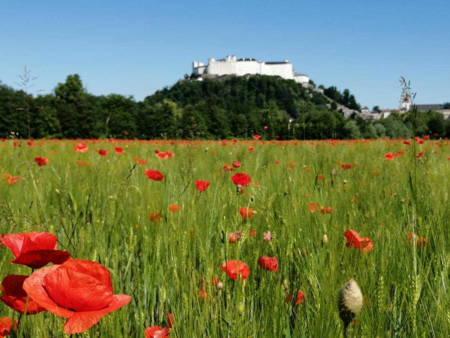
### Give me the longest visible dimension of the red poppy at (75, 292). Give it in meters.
0.070 m

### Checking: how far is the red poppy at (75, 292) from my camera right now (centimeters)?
36.8 cm

